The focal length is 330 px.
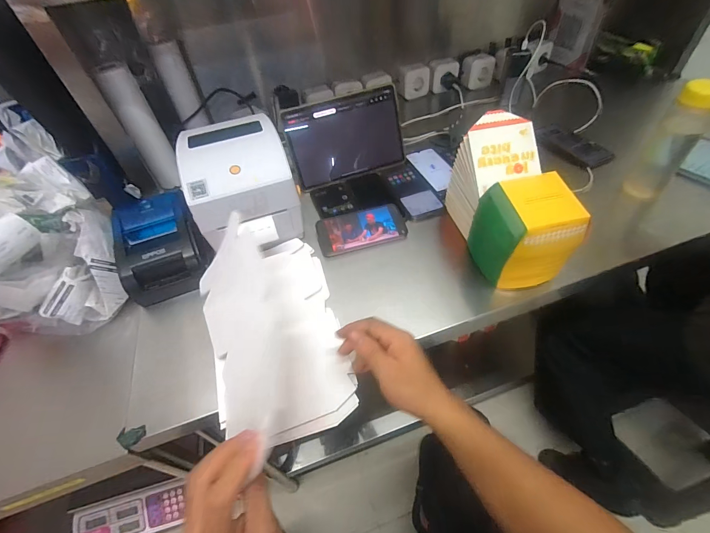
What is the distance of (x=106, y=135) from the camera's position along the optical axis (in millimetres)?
604

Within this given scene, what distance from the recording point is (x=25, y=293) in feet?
1.554

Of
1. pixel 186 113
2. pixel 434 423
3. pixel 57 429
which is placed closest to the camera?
pixel 434 423

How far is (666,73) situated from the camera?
0.910 meters

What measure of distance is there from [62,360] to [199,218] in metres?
0.432

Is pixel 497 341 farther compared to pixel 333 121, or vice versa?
pixel 497 341

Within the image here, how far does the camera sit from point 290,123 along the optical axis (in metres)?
0.667

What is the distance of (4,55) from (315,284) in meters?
0.570

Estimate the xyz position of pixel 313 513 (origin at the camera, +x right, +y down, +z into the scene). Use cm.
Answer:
(-12.7, 76.2, 101.1)

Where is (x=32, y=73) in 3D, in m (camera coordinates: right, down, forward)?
(-0.504, -0.302, 0.512)

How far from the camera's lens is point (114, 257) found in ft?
1.782

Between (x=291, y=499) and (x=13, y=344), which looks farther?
(x=291, y=499)

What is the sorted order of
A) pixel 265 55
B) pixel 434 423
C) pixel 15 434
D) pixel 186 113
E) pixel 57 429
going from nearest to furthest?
pixel 434 423 → pixel 15 434 → pixel 57 429 → pixel 186 113 → pixel 265 55

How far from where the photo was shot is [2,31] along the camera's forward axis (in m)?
0.465

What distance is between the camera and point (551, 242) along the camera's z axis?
43.7 centimetres

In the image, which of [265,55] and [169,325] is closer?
[169,325]

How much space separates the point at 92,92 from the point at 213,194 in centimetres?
30.4

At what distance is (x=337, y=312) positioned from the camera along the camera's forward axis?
51.2cm

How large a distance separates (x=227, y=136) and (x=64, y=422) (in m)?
0.631

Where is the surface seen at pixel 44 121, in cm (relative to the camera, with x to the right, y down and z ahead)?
(-53.8, -25.2, 56.7)

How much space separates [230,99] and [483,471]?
971 mm

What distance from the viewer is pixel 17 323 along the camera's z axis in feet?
1.842

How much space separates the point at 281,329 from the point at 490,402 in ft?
3.417
